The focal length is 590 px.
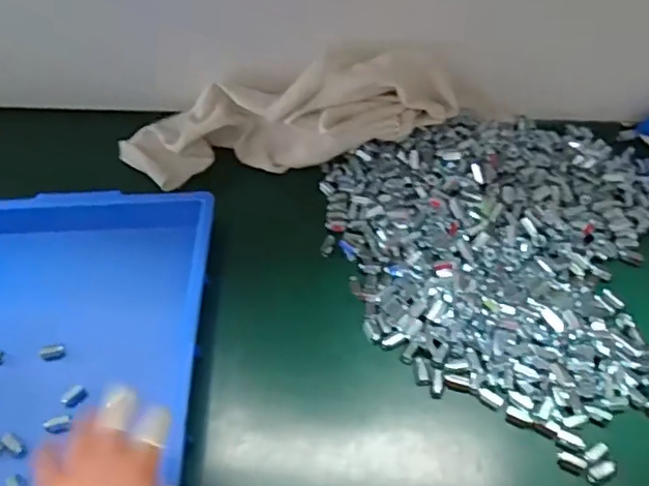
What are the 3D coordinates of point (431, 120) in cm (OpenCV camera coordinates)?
(12.1, -13.9, 67.0)

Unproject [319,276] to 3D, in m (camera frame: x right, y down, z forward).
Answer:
(-0.005, 0.035, 0.614)

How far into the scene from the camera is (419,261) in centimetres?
59.5

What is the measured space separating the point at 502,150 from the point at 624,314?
212mm

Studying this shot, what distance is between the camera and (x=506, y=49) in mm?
1008

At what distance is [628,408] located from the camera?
509 millimetres

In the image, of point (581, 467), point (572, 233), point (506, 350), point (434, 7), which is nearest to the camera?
point (581, 467)

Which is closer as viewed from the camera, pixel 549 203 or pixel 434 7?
pixel 549 203

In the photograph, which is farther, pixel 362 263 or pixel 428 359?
pixel 362 263

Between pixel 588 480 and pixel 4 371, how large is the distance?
527 mm

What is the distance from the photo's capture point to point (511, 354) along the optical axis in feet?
1.76

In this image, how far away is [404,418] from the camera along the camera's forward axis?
1.722 feet

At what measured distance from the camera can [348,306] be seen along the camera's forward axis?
1.936 feet

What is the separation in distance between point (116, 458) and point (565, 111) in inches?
35.16

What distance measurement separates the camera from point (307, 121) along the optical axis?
67.2 cm

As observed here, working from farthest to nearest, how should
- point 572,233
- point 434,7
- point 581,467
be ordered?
1. point 434,7
2. point 572,233
3. point 581,467

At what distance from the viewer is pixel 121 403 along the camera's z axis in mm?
400

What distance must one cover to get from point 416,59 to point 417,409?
0.35m

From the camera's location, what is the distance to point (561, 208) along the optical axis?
2.023 feet

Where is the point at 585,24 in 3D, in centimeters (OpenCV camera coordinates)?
(41.4, -34.7, 93.7)

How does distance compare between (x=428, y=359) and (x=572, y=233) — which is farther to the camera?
(x=572, y=233)

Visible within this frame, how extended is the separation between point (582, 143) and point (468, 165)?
0.510 feet

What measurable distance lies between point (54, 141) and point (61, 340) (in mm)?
306
